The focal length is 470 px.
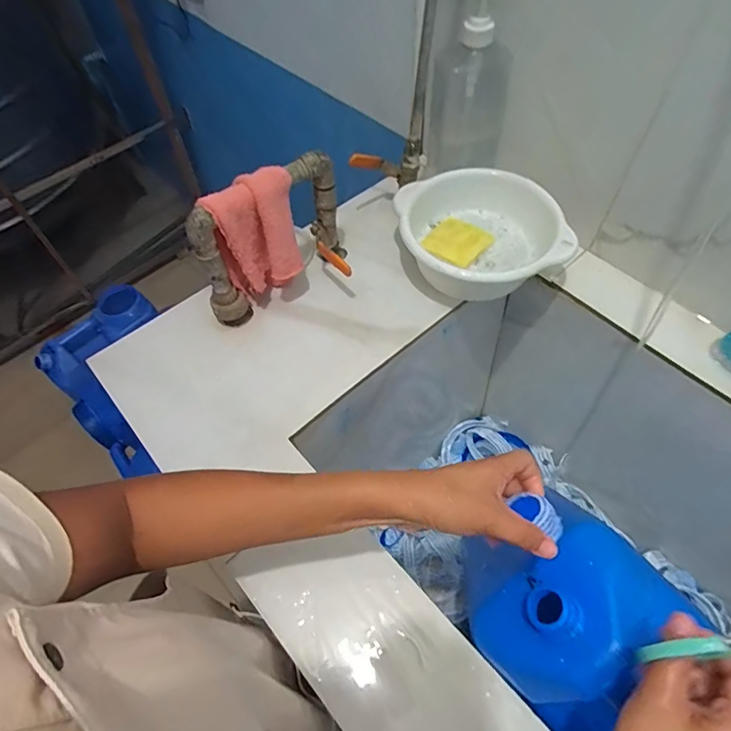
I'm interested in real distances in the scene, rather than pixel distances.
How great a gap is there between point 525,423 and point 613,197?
44.2cm

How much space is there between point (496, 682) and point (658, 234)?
1.735 feet

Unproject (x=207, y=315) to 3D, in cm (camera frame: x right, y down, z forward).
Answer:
(-21.1, -6.5, 62.1)

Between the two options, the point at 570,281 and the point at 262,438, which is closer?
the point at 262,438

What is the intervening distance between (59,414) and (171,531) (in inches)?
65.01

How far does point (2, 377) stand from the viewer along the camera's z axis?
1.563 metres

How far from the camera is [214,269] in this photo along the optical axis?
54.2 centimetres

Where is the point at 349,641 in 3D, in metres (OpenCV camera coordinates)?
(-0.015, 0.259, 0.430)

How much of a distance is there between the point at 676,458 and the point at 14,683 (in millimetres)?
852

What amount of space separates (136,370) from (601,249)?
25.01 inches

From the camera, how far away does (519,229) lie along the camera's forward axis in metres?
0.661

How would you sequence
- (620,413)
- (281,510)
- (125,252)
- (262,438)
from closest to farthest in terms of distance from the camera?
(281,510)
(262,438)
(620,413)
(125,252)

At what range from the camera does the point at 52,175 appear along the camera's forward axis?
1307 millimetres

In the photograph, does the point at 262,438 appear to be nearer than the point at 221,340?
Yes

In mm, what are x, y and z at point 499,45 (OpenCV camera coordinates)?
(156, -374, 565)

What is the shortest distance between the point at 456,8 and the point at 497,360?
502 millimetres

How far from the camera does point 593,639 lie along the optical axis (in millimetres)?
351

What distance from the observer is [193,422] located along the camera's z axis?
543 millimetres

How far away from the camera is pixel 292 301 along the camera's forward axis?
644 millimetres

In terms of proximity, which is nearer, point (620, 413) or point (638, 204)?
point (638, 204)

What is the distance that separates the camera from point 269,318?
0.630 m

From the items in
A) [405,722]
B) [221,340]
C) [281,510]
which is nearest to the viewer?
[281,510]

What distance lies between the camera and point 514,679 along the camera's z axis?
1.263 feet
